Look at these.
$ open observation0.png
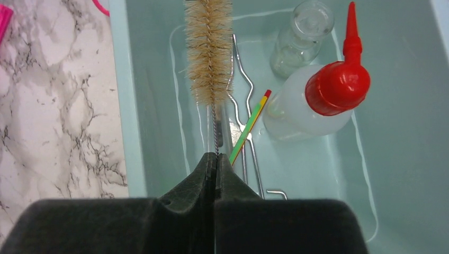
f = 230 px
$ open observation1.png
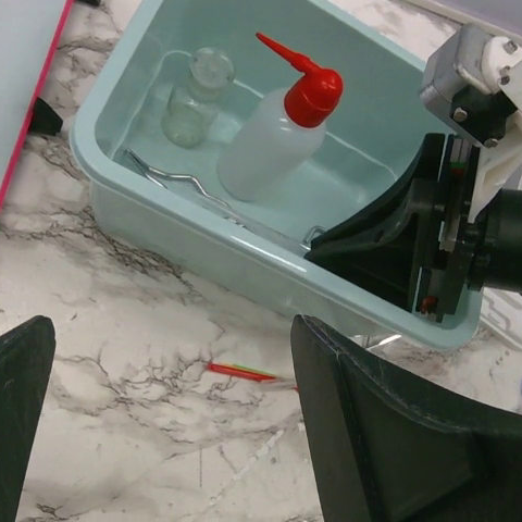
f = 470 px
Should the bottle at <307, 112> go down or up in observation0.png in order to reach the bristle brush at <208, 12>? up
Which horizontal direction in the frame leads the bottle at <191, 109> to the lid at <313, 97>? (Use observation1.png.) right
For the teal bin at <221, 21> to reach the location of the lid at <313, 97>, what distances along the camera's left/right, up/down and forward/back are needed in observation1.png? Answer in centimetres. right by 6.1; down by 8.1; back by 5.4
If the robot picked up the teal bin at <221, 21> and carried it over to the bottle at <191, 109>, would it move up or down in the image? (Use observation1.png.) down
